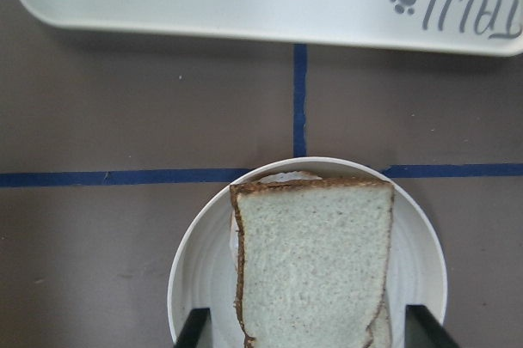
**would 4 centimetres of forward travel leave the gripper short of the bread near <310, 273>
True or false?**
True

